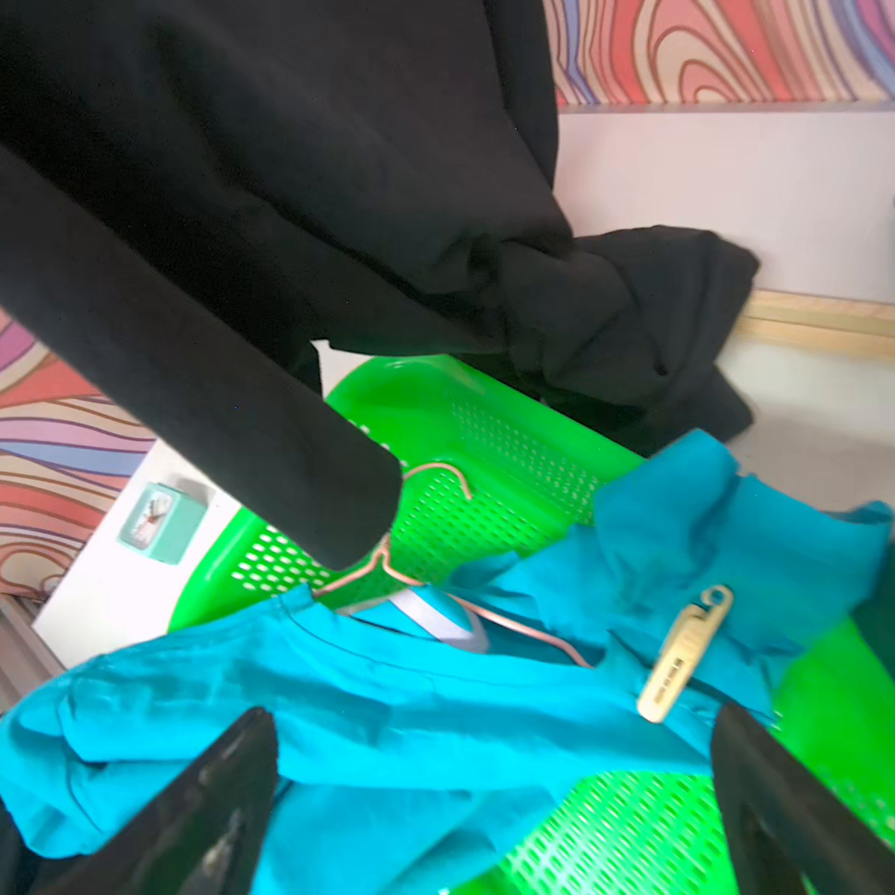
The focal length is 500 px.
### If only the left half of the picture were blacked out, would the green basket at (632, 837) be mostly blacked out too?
no

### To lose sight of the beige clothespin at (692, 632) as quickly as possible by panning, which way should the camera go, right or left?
left

